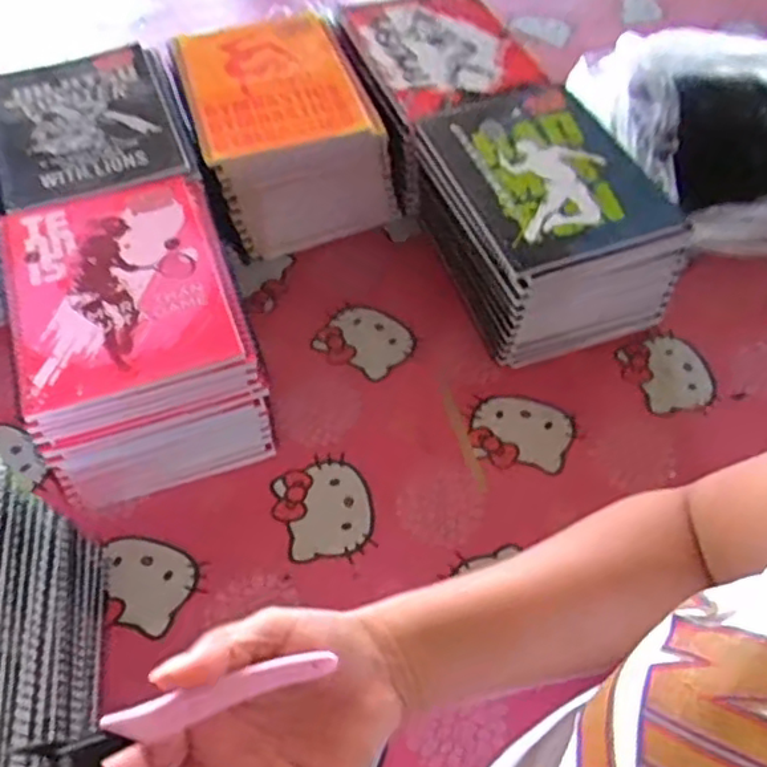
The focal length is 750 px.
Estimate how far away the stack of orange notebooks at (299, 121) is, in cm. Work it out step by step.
Edges: (257, 21), (322, 243)
Physical size ≈ 23.1 cm
Size in pixels = √((322 − 257)² + (243 − 21)²) = 231 px
Distance = focal length × physical size / size in pixels = 750 × 23.1 / 231 = 75.0 cm
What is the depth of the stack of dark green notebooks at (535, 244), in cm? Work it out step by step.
Edges: (512, 91), (596, 345)
Physical size ≈ 24.0 cm
Size in pixels = √((596 − 512)² + (345 − 91)²) = 268 px
Distance = focal length × physical size / size in pixels = 750 × 24.0 / 268 = 67.2 cm
